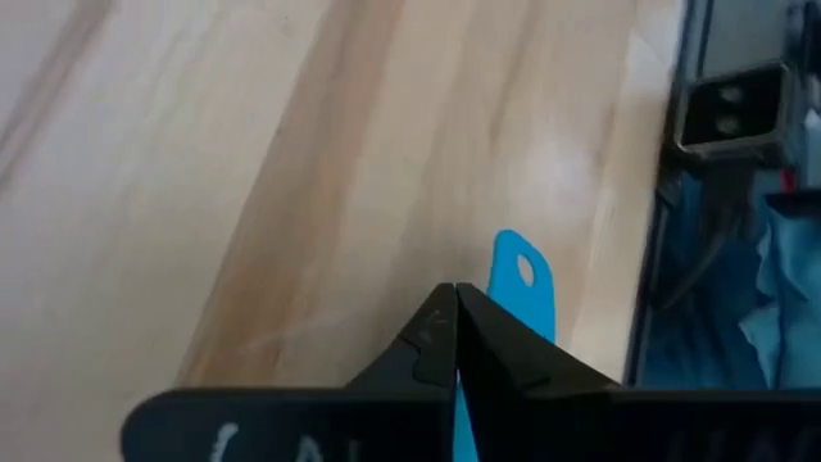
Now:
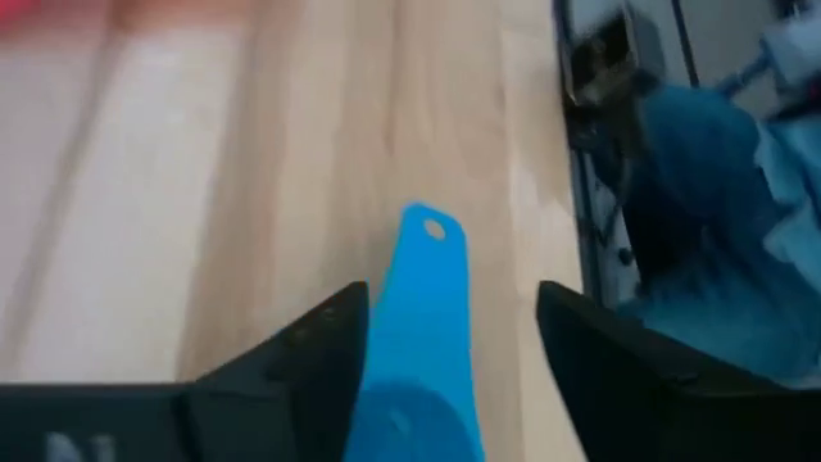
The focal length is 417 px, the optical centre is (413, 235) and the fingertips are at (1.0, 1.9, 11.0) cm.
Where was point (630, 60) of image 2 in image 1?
[777, 129]
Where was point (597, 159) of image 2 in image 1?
[673, 219]
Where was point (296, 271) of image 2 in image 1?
[359, 285]
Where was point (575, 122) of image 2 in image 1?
[665, 168]
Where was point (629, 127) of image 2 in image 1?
[736, 204]
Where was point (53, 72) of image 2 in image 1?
out of view
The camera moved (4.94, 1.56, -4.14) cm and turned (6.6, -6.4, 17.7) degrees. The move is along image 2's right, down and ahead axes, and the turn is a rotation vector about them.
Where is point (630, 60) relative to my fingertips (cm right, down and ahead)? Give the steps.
In image 1: (777, 129)
Lens distortion: small
Without the rotation = (777, 129) rotated by (-6.6, 6.4, -17.7) degrees = (802, 51)
Parallax in x = 802 - 630 = 172 px
Pixels from centre = 802 - 413 = 389 px
Depth = (focal length * move right - pixels from centre * move ahead) / parallax = (417 * 4.94 - 389 * (-4.14)) / 172 = (2059.98 - (-1610.46)) / 172 = 3670.44 / 172 = 21.3 cm
Right of the camera = (x - centre x) * depth / focal length = (630 - 413) * 21.3 / 417 = 11.1 cm
Down from the camera = (y - centre y) * depth / focal length = (60 - 235) * 21.3 / 417 = -8.9 cm
Offset = (right, down, depth) - fingertips = (11.1, -8.9, 21.3) - (1.0, 1.9, 11.0) = (10.1, -10.8, 10.3) cm
Between the fingers? no
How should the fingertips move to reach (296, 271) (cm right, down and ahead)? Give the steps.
In image 1: (359, 285)
Lens distortion: small
Without the rotation = (359, 285) rotated by (-6.6, 6.4, -17.7) degrees = (430, 341)
Parallax in x = 430 - 296 = 134 px
Pixels from centre = 430 - 413 = 17 px
Depth = (focal length * move right - pixels from centre * move ahead) / parallax = (417 * 4.94 - 17 * (-4.14)) / 134 = (2059.98 - (-70.38)) / 134 = 2130.36 / 134 = 15.9 cm
Right of the camera = (x - centre x) * depth / focal length = (296 - 413) * 15.9 / 417 = -4.5 cm
Down from the camera = (y - centre y) * depth / focal length = (271 - 235) * 15.9 / 417 = 1.4 cm
Offset = (right, down, depth) - fingertips = (-4.5, 1.4, 15.9) - (1.0, 1.9, 11.0) = (-5.5, -0.5, 4.9) cm
Between the fingers? no
